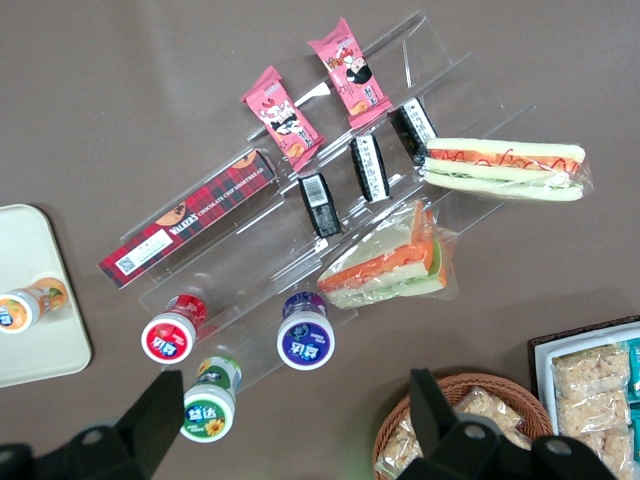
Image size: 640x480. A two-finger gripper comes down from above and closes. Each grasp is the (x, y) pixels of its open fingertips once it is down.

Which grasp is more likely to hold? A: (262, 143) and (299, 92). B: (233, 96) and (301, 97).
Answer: B

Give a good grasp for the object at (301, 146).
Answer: [[247, 119], [310, 113]]

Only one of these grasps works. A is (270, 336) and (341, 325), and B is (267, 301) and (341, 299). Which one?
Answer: A

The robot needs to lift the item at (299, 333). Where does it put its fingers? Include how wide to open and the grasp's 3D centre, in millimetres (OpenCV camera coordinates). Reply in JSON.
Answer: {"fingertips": [[269, 331], [342, 328]], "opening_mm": 74, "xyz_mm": [-19, 92, 394]}

